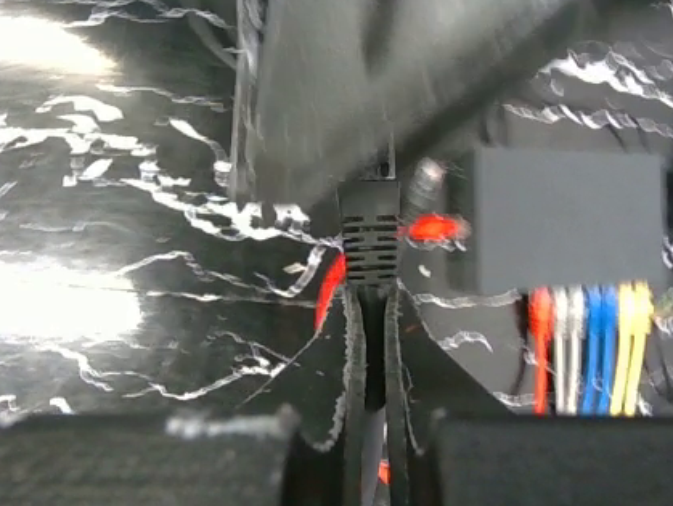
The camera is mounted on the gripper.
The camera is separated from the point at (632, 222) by 44.9 cm.
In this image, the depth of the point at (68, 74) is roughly 36.8 cm.
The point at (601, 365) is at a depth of 46.3 cm.
